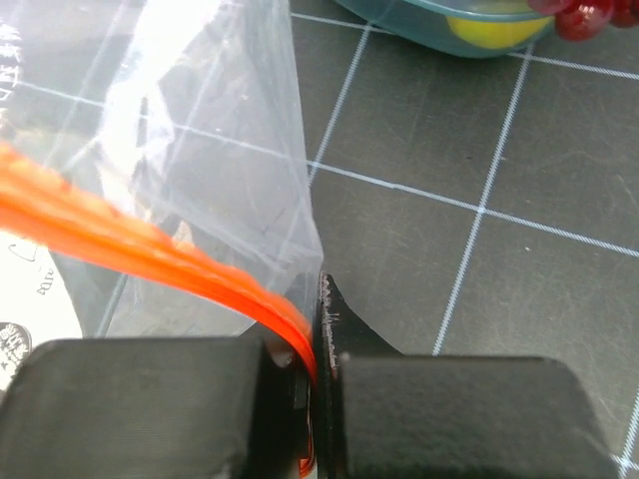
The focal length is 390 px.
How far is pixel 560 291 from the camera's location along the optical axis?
219 millimetres

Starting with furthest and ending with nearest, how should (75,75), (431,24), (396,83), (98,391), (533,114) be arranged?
(75,75) > (396,83) > (533,114) > (431,24) > (98,391)

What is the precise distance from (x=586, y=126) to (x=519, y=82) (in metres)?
0.048

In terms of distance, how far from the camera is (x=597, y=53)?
24.2 cm

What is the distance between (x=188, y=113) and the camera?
265 millimetres

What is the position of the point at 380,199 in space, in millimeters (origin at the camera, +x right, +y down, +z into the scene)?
(38, -25, 249)

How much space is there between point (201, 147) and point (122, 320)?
128 millimetres

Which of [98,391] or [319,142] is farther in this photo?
[319,142]

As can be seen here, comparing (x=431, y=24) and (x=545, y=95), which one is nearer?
(x=431, y=24)

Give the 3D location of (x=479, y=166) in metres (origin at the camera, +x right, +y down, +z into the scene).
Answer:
(0.099, -0.045, 0.242)

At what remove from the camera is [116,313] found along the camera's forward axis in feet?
0.859

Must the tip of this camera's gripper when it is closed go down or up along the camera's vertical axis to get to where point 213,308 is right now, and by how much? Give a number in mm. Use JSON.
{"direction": "down", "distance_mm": 26}

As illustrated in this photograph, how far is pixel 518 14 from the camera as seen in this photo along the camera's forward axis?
0.567 feet

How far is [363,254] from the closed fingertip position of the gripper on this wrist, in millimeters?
100

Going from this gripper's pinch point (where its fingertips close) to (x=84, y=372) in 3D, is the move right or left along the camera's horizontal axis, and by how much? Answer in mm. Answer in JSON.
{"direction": "left", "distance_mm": 17}

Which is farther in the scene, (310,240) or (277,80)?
(277,80)

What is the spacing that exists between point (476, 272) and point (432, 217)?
42mm

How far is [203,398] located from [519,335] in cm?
22.7

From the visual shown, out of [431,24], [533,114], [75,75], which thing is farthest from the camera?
[75,75]

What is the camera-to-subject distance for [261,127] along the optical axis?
10.58 inches

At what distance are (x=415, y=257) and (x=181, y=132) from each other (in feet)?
0.571

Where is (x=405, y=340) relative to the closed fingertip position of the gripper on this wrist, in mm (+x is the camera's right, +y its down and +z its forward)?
(53, 42, 80)

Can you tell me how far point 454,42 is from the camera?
0.760 feet

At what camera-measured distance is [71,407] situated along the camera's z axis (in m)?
0.030

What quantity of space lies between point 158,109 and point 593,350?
303mm

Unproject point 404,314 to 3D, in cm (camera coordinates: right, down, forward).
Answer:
(5.0, 4.5, 23.2)

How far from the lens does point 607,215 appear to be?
223 millimetres
